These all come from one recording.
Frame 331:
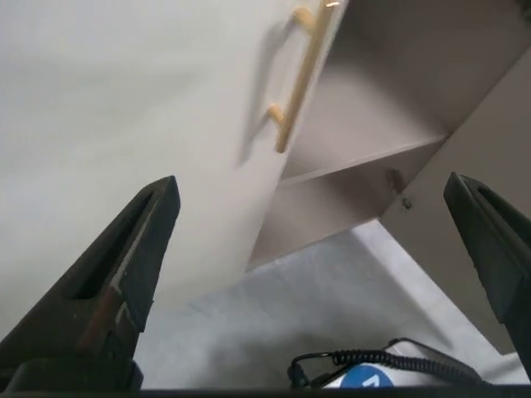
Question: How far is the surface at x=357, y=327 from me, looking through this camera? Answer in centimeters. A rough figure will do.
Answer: approximately 84 cm

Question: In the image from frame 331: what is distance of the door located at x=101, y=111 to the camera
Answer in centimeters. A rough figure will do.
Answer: approximately 27 cm

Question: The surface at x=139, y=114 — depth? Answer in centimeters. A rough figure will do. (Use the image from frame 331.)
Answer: approximately 28 cm

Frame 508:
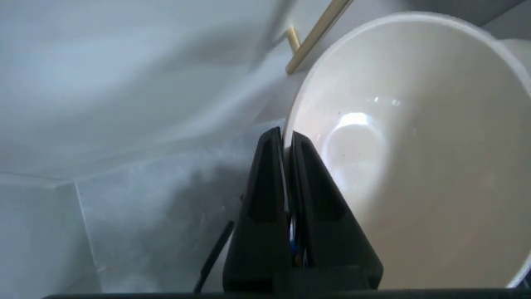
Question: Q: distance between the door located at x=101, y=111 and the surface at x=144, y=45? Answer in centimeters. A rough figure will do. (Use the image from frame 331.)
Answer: approximately 6 cm

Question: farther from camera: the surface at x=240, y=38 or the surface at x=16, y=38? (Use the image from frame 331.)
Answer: the surface at x=240, y=38

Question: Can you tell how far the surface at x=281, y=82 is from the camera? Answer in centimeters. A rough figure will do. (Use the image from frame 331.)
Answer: approximately 32 cm

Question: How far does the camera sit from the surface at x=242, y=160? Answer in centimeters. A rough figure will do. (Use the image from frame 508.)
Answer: approximately 82 cm

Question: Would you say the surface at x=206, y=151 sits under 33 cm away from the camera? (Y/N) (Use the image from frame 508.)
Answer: N

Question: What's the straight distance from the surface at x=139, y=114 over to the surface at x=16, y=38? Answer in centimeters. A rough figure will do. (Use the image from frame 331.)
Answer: approximately 9 cm

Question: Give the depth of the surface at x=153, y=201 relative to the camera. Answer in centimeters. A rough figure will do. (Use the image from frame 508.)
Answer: approximately 75 cm

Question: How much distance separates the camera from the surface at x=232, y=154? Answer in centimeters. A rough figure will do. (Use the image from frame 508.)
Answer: approximately 82 cm

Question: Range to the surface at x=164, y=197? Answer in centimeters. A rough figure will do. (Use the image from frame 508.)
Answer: approximately 76 cm

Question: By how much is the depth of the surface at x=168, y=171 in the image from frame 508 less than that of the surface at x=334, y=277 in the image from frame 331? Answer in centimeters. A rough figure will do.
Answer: 12 cm

